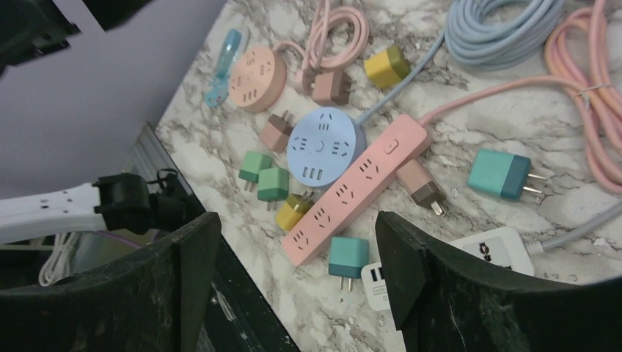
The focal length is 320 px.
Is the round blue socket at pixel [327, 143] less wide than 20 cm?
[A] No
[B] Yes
B
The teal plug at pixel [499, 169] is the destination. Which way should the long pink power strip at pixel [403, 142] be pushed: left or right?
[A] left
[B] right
B
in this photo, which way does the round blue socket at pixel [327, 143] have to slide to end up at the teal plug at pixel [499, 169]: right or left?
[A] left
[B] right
B
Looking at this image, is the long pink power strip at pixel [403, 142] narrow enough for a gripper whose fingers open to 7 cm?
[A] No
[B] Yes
B
